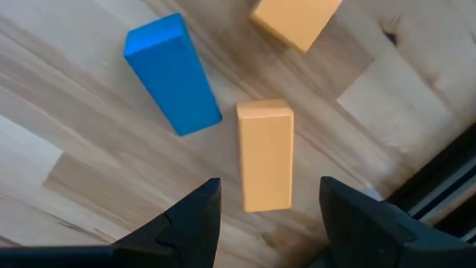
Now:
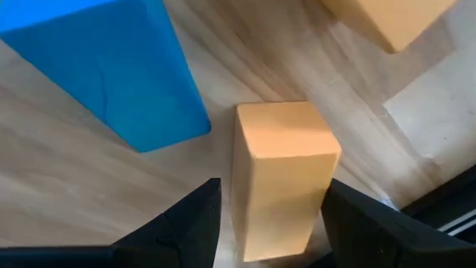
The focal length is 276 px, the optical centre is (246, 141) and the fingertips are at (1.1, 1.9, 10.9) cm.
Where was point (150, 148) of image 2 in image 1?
[186, 132]
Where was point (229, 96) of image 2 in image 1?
[232, 97]
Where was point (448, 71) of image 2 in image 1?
[376, 75]
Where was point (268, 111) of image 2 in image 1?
[254, 104]
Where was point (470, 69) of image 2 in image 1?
[392, 73]
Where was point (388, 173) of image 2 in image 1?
[364, 162]
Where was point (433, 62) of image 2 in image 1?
[362, 70]
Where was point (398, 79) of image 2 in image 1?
[341, 82]
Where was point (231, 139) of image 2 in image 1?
[235, 127]
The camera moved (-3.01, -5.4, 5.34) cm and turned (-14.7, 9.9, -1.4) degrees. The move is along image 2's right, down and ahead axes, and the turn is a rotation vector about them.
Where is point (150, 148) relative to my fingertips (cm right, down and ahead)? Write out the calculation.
In image 1: (186, 132)
Lens distortion: small
With the camera's turn undone = (186, 132) rotated by (14.7, -9.9, 1.4) degrees = (130, 54)
Parallax in y = 54 - 148 = -94 px
Pixels from centre = 54 - 141 = -87 px
Depth = (focal length · move down - pixels from centre · move ahead) / parallax = (276 · (-5.4) - (-87) · 5.34) / (-94) = (-1490.4 - (-464.58)) / (-94) = -1025.82 / (-94) = 10.9 cm
Right of the camera = (x - centre x) · depth / focal length = (150 - 246) · 10.9 / 276 = -3.8 cm
Down from the camera = (y - centre y) · depth / focal length = (148 - 141) · 10.9 / 276 = 0.3 cm
From the fingertips = (right, down, depth) - fingertips = (-3.8, 0.3, 10.9) - (1.1, 1.9, 10.9) = (-4.9, -1.6, 0.0) cm
Is that point where the fingertips would close? maybe
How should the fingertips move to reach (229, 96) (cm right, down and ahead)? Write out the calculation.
In image 1: (232, 97)
Lens distortion: small
With the camera's turn undone = (232, 97) rotated by (14.7, -9.9, 1.4) degrees = (182, 16)
Parallax in y = 16 - 96 = -80 px
Pixels from centre = 16 - 141 = -125 px
Depth = (focal length · move down - pixels from centre · move ahead) / parallax = (276 · (-5.4) - (-125) · 5.34) / (-80) = (-1490.4 - (-667.5)) / (-80) = -822.9 / (-80) = 10.3 cm
Right of the camera = (x - centre x) · depth / focal length = (229 - 246) · 10.3 / 276 = -0.6 cm
Down from the camera = (y - centre y) · depth / focal length = (96 - 141) · 10.3 / 276 = -1.7 cm
From the fingertips = (right, down, depth) - fingertips = (-0.6, -1.7, 10.3) - (1.1, 1.9, 10.9) = (-1.7, -3.6, -0.6) cm
Is that point where the fingertips would close? no
